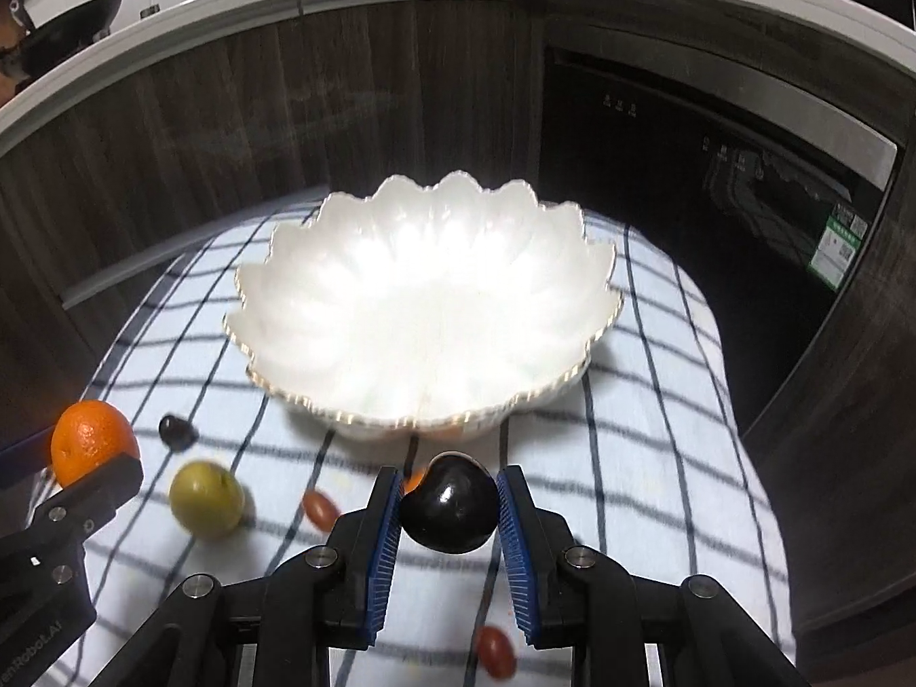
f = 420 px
(1) With y measured upward from the image's bottom edge, is the y of the green fruit at column 206, row 496 less than the y of the red fruit at column 496, row 650?
[A] no
[B] yes
Solution: A
(2) Would pushing the dark plum toward the green fruit at column 206, row 496 send it rightward in this image?
[A] no
[B] yes
Solution: A
(3) If I tell someone standing where the camera is to look left of the dark plum to find the green fruit at column 206, row 496, is that correct advice?
[A] yes
[B] no
Solution: A
(4) Suppose a laser rangefinder on the camera measures both. Which reflection returns later, the red fruit at column 496, row 650 or the dark plum?
[A] the dark plum
[B] the red fruit
Solution: B
(5) If an editor dragged the two together until they overlapped, respecting occlusion by depth, which of the red fruit at column 496, row 650 or the dark plum would stay fully visible?
[A] the red fruit
[B] the dark plum
Solution: B
